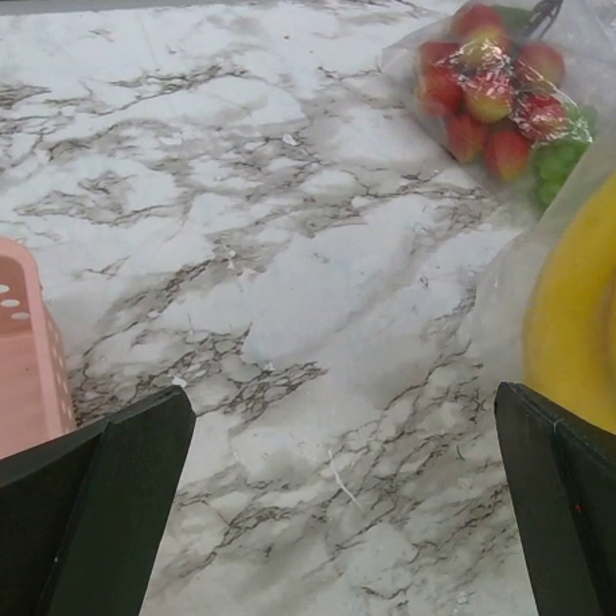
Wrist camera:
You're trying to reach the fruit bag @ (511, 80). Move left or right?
For the fruit bag @ (511, 80), it's right.
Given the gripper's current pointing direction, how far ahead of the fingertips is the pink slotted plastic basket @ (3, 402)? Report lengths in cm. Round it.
8 cm more.
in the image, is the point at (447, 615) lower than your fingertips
Yes.
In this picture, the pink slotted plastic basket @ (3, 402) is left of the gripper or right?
Going by the photo, left.
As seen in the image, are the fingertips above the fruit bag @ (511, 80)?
No.
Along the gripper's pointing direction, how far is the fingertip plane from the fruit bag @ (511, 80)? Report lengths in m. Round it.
Close to 0.31 m.
